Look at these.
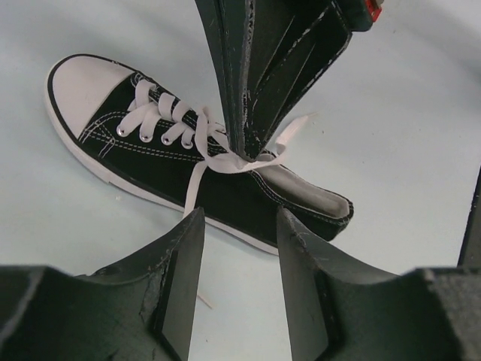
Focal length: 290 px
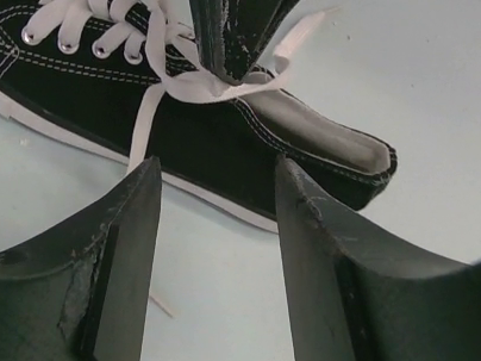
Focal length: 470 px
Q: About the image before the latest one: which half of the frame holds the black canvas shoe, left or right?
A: left
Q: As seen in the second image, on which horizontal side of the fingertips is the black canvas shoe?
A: left
